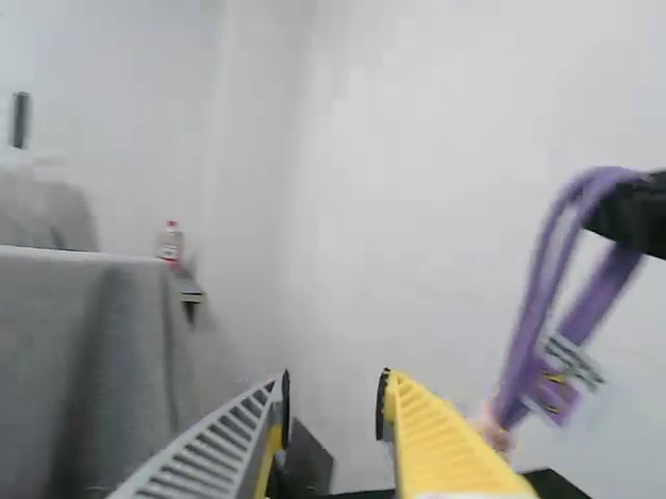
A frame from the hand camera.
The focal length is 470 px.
Operator: distance camera the point at x=414, y=371
Robot: The camera is 3.7 feet from the point at x=414, y=371.
Operator: Estimate the distance that separates the point at x=239, y=251 and the point at x=462, y=300.
Robot: 3.4 feet or so.
Operator: Tell me the distance from the camera to the point at x=257, y=226.
Robot: That's 6.0 feet.
Operator: does the point at x=379, y=453 sit further than 7.2 feet away from the lens
(yes/no)
Robot: No
Operator: Find which of the point at x=462, y=300 and the point at x=239, y=251 lies farther from the camera.
Robot: The point at x=239, y=251 lies farther out.
Operator: I'd like to know which is nearer the camera: the point at x=438, y=205 or the point at x=227, y=345.
Robot: It's the point at x=438, y=205.
Operator: Measure the straight-line distance from the point at x=227, y=345 to the point at x=414, y=371.
Robot: Close to 3.2 feet.
